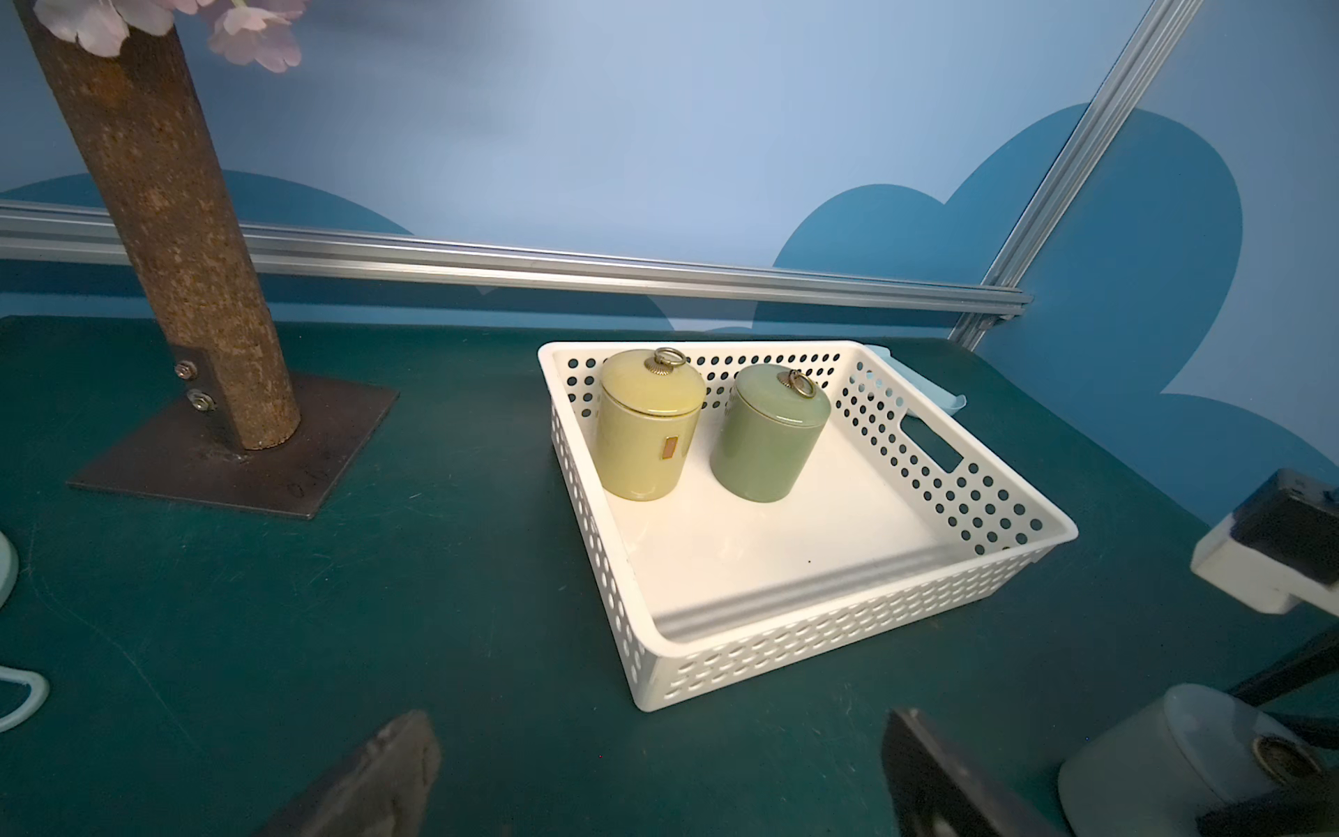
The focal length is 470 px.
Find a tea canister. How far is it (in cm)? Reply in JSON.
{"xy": [653, 388], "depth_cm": 32.5}
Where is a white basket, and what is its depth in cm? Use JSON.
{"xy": [736, 585], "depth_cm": 32.9}
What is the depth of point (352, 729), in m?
0.23
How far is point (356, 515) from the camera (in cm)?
31.0
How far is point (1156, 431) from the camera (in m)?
0.60
